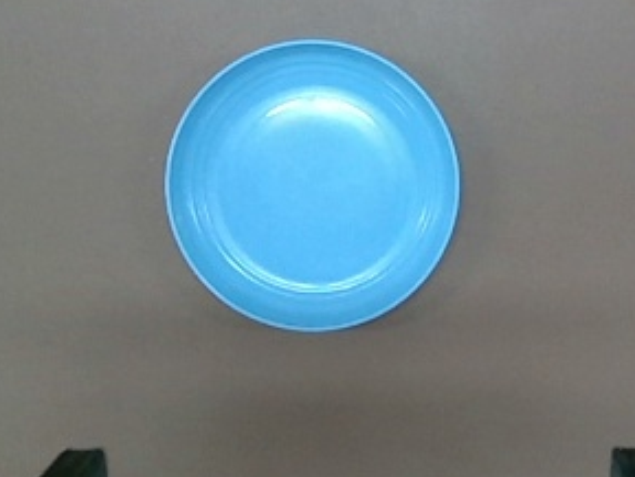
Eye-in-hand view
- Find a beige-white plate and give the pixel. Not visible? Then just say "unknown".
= unknown
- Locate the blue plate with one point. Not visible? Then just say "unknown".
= (310,185)
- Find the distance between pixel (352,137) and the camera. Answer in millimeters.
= 591
